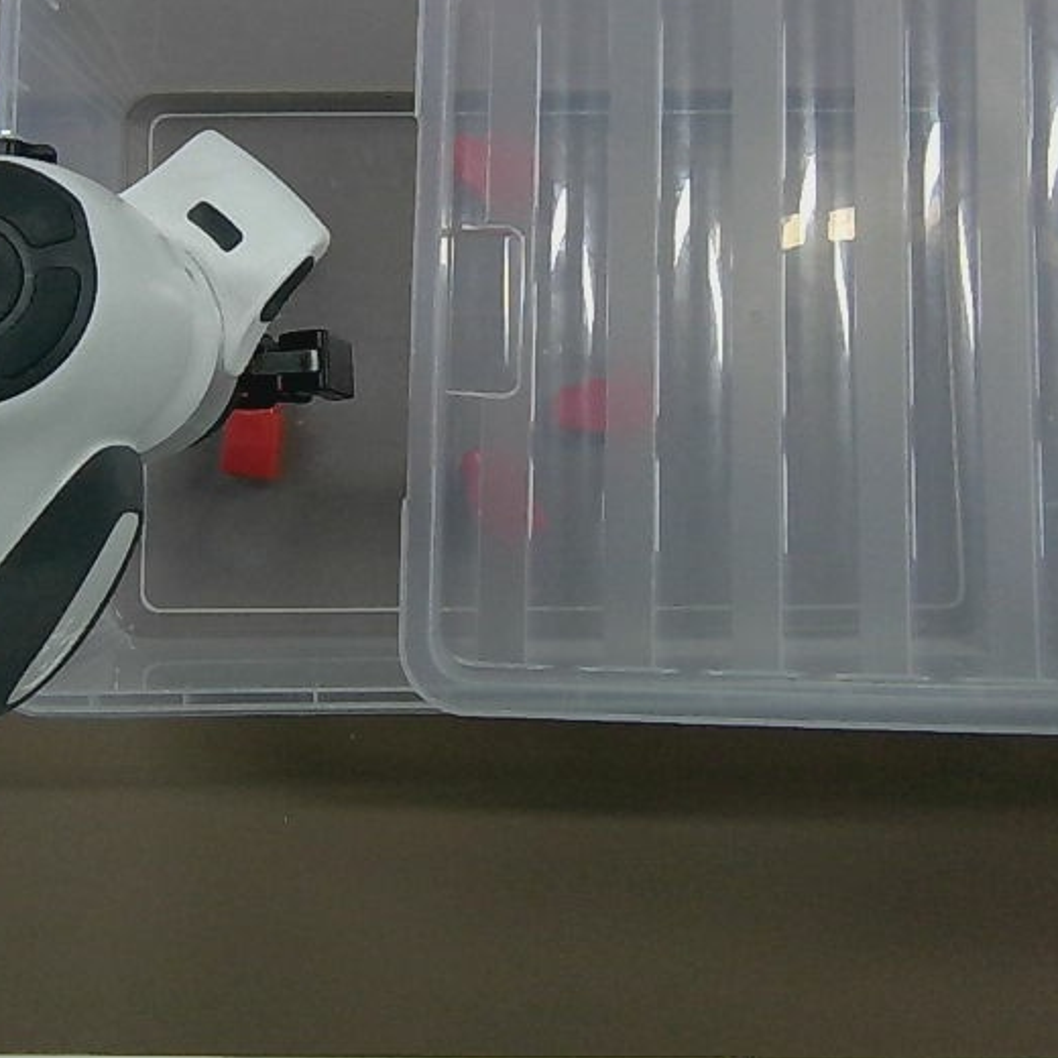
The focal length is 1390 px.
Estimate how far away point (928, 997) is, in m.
0.813
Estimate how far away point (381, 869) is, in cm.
81.8
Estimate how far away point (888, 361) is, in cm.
67.8
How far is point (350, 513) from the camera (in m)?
0.843
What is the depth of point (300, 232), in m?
0.526
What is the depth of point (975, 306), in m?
0.682
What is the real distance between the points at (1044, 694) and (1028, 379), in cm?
14.9
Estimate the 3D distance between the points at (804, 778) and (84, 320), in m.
0.616
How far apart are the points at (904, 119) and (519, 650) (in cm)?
32.6
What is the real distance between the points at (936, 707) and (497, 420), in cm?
24.5
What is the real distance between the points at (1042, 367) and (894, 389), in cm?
7.1
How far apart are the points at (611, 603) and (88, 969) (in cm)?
40.2
